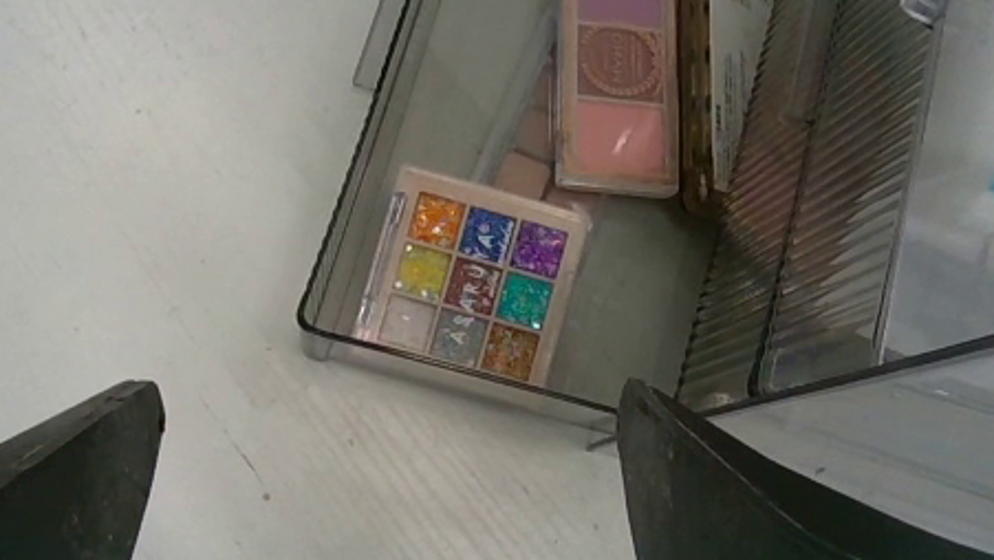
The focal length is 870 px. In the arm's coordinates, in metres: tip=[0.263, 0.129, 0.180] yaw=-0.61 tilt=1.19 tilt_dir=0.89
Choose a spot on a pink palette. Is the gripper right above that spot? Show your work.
Pink palette: pixel (616, 142)
Where the gripper would land: (328, 490)
Gap right in the picture ≈ 0.101 m
Gap up in the picture ≈ 0.128 m
Picture right, in the arm's axes = (cos(yaw), sin(yaw)) = (cos(-0.61), sin(-0.61)) = (0.820, -0.573)
Picture up, in the arm's axes = (-sin(yaw), cos(yaw)) = (0.573, 0.820)
Move = gap right · picture right + gap up · picture up = 0.101 · (0.820, -0.573) + 0.128 · (0.573, 0.820) = (0.156, 0.047) m
New position = tip + move = (0.263, 0.129) + (0.156, 0.047) = (0.419, 0.176) m
Length of the move = √(0.156² + 0.047²) = 0.163 m
Lined up (within 0.02 m)? 0.163 ≥ 0.02, so no
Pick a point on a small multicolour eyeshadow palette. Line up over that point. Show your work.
Small multicolour eyeshadow palette: pixel (474, 263)
Where the gripper would land: (328, 490)
Gap right in the picture ≈ 0.048 m
Gap up in the picture ≈ 0.078 m
Picture right, in the arm's axes = (cos(yaw), sin(yaw)) = (cos(-0.61), sin(-0.61)) = (0.820, -0.573)
Picture up, in the arm's axes = (-sin(yaw), cos(yaw)) = (0.573, 0.820)
Move = gap right · picture right + gap up · picture up = 0.048 · (0.820, -0.573) + 0.078 · (0.573, 0.820) = (0.084, 0.036) m
New position = tip + move = (0.263, 0.129) + (0.084, 0.036) = (0.347, 0.165) m
Length of the move = √(0.084² + 0.036²) = 0.091 m
Lined up already (within 0.02 m)? 0.091 ≥ 0.02, so no
